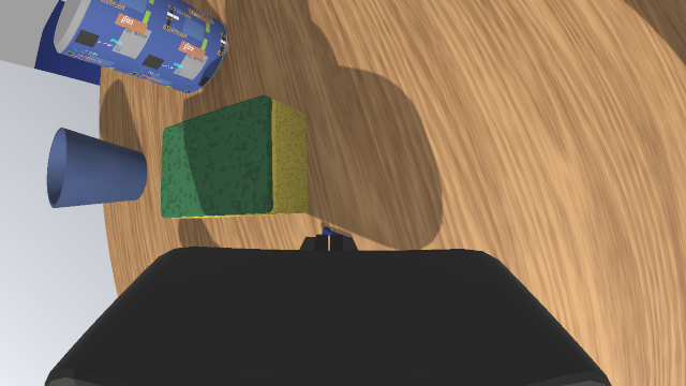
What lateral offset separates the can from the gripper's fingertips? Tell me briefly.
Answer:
About 116 mm left.
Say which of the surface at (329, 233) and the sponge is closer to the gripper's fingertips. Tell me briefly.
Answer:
Should be the surface at (329, 233).
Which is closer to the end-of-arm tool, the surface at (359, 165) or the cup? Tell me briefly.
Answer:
The surface at (359, 165) sits closer.
